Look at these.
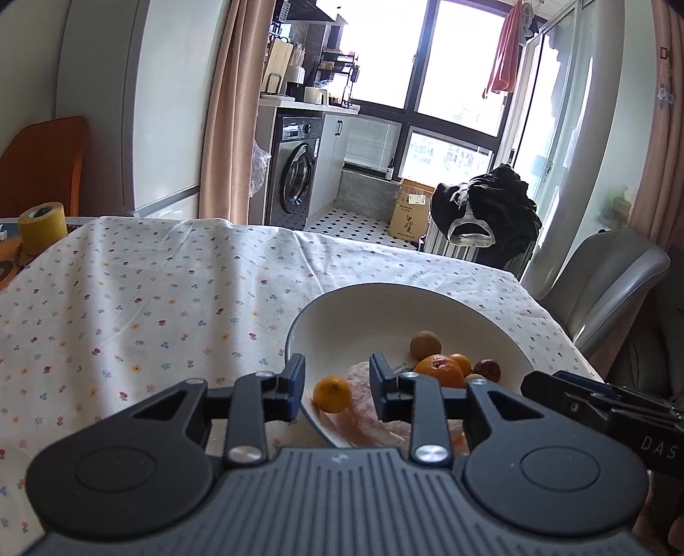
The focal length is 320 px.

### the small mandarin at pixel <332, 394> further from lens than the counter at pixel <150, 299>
No

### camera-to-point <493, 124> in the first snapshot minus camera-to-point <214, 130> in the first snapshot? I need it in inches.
Taking point <214, 130> in the first snapshot as the reference, point <493, 124> in the first snapshot is farther away by 45.4 in.

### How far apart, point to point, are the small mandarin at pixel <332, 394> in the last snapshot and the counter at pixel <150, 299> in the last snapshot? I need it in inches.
A string stretched from the small mandarin at pixel <332, 394> in the last snapshot to the counter at pixel <150, 299> in the last snapshot would measure 8.4 in.

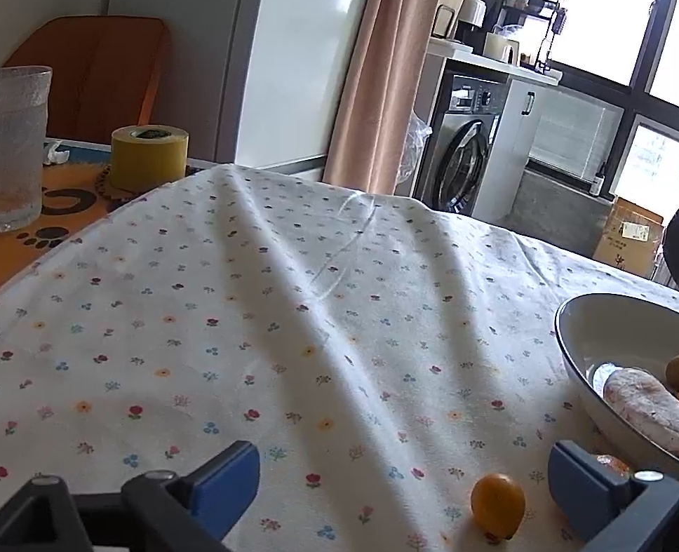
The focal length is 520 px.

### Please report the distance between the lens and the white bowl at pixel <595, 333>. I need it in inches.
The depth at the white bowl at pixel <595, 333> is 13.1 in.

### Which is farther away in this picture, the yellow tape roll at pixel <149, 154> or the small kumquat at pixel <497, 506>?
Of the yellow tape roll at pixel <149, 154> and the small kumquat at pixel <497, 506>, the one with the larger depth is the yellow tape roll.

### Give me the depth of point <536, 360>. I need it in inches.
Relative to the camera, point <536, 360> sits at a depth of 13.0 in.

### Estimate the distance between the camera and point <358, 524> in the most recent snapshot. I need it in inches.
From the lens, point <358, 524> in the most recent snapshot is about 7.7 in away.

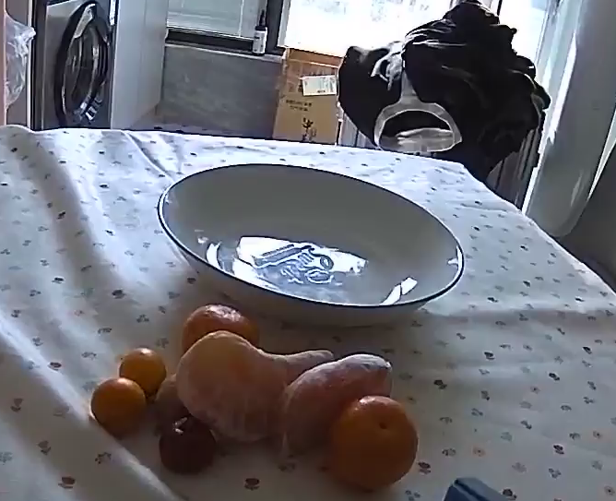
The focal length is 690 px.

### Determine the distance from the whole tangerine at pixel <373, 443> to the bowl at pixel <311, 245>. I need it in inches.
From the whole tangerine at pixel <373, 443> to the bowl at pixel <311, 245> it is 9.1 in.

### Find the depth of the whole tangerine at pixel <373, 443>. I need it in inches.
The whole tangerine at pixel <373, 443> has a depth from the camera of 11.5 in.

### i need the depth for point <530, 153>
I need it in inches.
From the viewpoint of this photo, point <530, 153> is 58.0 in away.

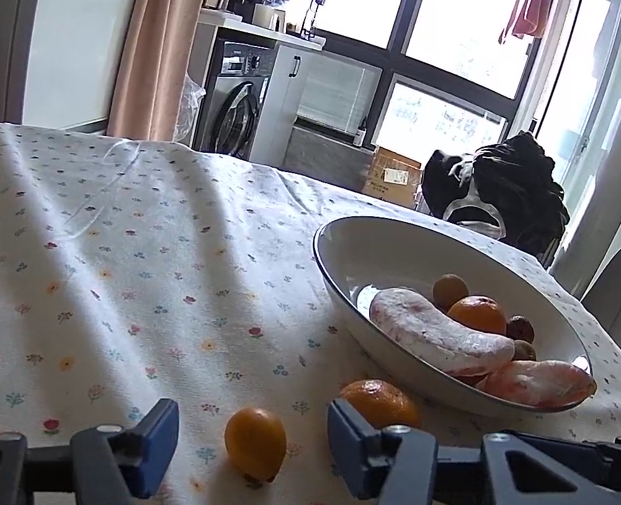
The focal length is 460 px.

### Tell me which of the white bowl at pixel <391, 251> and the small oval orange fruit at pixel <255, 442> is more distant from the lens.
Seen from the camera, of the white bowl at pixel <391, 251> and the small oval orange fruit at pixel <255, 442> the further one is the white bowl.

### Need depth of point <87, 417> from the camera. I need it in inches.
The camera's distance to point <87, 417> comes out to 6.1 in.

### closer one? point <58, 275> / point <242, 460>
Comparing point <58, 275> and point <242, 460>, the smaller distance from the camera belongs to point <242, 460>.

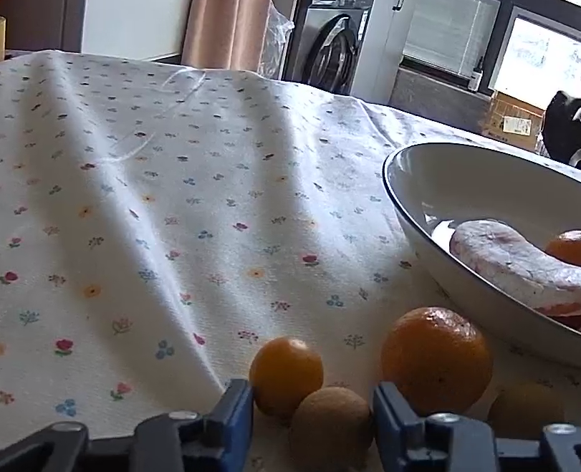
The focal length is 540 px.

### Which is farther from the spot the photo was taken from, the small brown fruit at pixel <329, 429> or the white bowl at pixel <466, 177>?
Checking the small brown fruit at pixel <329, 429> against the white bowl at pixel <466, 177>, the farther from the camera turns out to be the white bowl.

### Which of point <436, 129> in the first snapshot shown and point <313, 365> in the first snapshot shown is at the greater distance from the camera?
In terms of distance to the camera, between point <436, 129> in the first snapshot shown and point <313, 365> in the first snapshot shown the larger belongs to point <436, 129> in the first snapshot shown.

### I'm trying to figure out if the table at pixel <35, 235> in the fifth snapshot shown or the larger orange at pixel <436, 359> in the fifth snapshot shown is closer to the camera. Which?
Between the table at pixel <35, 235> in the fifth snapshot shown and the larger orange at pixel <436, 359> in the fifth snapshot shown, the one more in the foreground is the larger orange.

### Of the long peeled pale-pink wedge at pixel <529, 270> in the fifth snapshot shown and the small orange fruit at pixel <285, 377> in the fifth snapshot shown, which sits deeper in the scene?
Out of the long peeled pale-pink wedge at pixel <529, 270> in the fifth snapshot shown and the small orange fruit at pixel <285, 377> in the fifth snapshot shown, the one further from the camera is the long peeled pale-pink wedge.

